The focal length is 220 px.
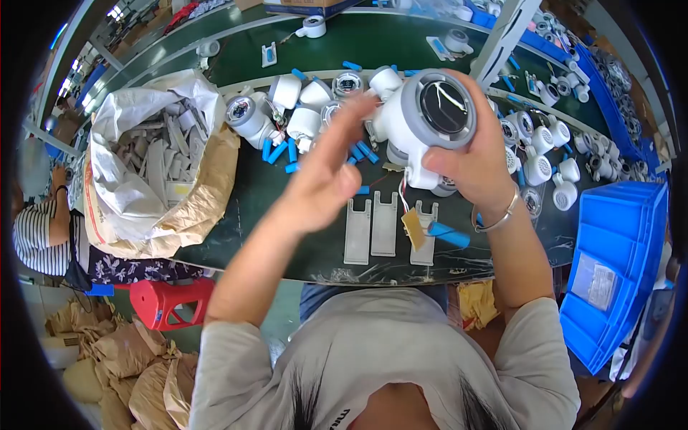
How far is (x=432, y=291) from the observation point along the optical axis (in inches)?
18.80

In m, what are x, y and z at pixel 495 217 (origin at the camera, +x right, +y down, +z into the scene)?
(0.139, 0.009, 0.176)

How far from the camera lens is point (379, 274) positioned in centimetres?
35.1

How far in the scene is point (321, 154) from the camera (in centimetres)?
17.2

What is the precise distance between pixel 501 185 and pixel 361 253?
248mm

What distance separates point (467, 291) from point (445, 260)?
0.717m

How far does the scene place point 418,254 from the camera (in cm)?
35.1

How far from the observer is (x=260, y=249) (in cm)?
21.2

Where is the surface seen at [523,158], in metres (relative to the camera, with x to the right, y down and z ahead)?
(0.377, -0.108, 0.360)

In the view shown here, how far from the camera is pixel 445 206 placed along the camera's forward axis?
35.7cm

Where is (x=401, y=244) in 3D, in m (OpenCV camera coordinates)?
(0.086, 0.060, 0.359)

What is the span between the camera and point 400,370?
0.170 meters

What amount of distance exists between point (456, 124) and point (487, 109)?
42 millimetres

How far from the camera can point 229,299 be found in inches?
8.70

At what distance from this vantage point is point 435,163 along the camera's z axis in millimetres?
128
